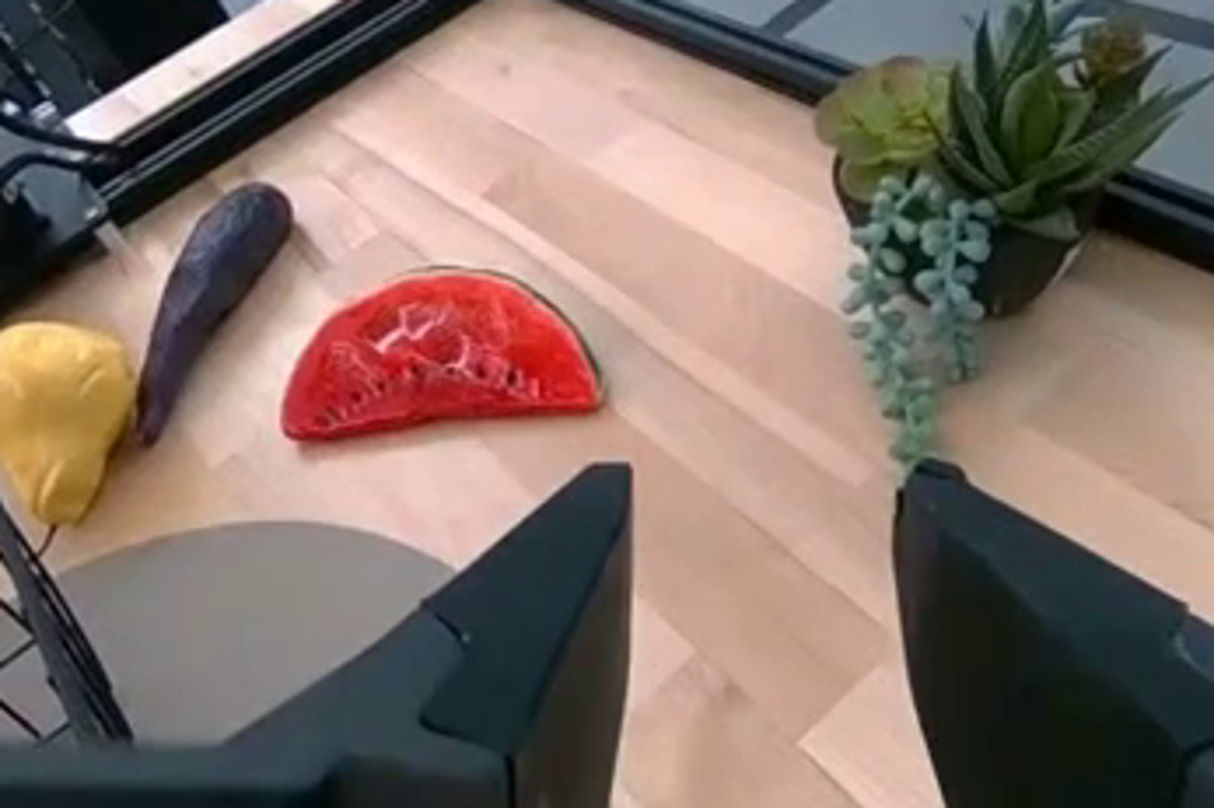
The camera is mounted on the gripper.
The width of the watermelon slice is 3 in.
Measured from the camera, the purple eggplant is 24 in away.
